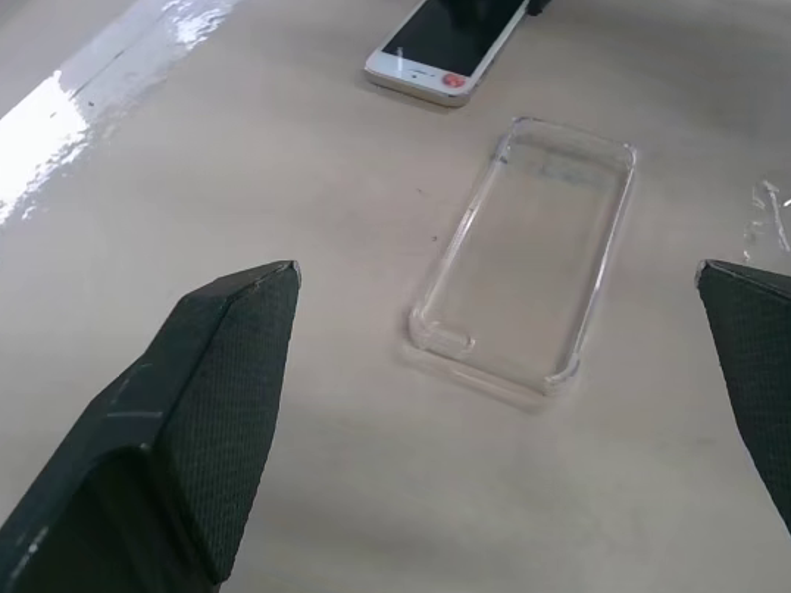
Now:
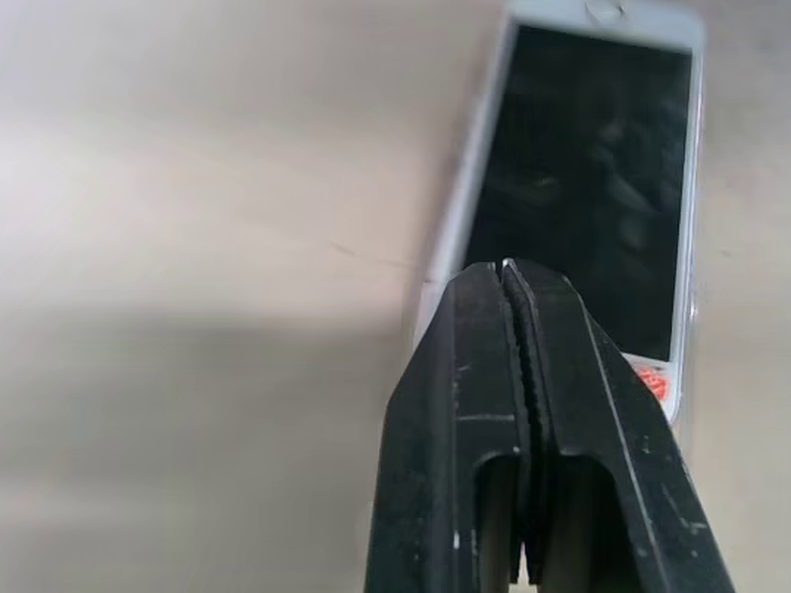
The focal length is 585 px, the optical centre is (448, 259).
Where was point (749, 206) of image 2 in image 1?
[669, 196]
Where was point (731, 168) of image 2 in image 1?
[663, 172]
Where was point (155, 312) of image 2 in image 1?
[293, 205]
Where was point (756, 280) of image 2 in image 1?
[661, 237]
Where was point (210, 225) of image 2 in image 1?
[330, 165]
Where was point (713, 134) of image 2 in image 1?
[657, 151]
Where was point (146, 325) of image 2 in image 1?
[287, 211]
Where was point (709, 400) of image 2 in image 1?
[611, 295]
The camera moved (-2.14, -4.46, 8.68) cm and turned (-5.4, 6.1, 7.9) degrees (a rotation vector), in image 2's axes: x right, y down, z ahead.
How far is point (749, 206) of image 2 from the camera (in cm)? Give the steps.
Match in image 1: (669, 196)
Lens distortion: small
Corrected for the turn = (669, 196) rotated by (5.4, -6.1, -7.9) degrees = (589, 117)
Shift in x = 589 - 749 = -160 px
Pixels from centre = 589 - 448 = 141 px
Depth = (focal length * move right - pixels from centre * move ahead) / shift = (585 * (-2.14) - 141 * 8.68) / (-160) = (-1251.9 - 1223.88) / (-160) = -2475.78 / (-160) = 15.5 cm
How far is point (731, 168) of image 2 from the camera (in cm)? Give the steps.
Match in image 1: (663, 172)
Lens distortion: small
Corrected for the turn = (663, 172) rotated by (5.4, -6.1, -7.9) degrees = (581, 94)
Shift in x = 581 - 731 = -150 px
Pixels from centre = 581 - 448 = 133 px
Depth = (focal length * move right - pixels from centre * move ahead) / shift = (585 * (-2.14) - 133 * 8.68) / (-150) = (-1251.9 - 1154.44) / (-150) = -2406.34 / (-150) = 16.0 cm
